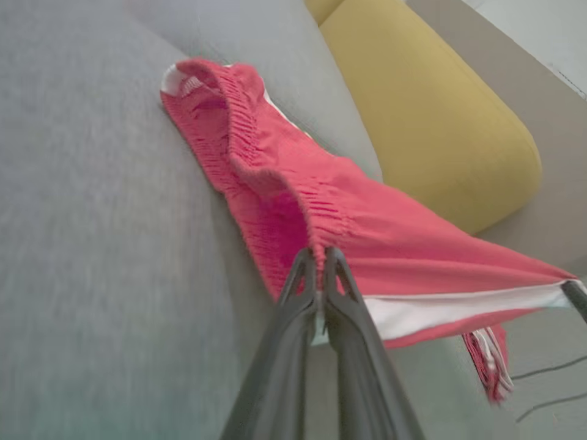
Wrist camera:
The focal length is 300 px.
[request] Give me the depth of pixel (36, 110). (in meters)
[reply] 0.136
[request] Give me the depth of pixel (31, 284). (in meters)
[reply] 0.099
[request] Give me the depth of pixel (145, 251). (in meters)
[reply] 0.135
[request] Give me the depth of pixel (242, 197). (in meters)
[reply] 0.172
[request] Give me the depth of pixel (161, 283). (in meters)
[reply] 0.132
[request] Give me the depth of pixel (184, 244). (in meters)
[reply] 0.152
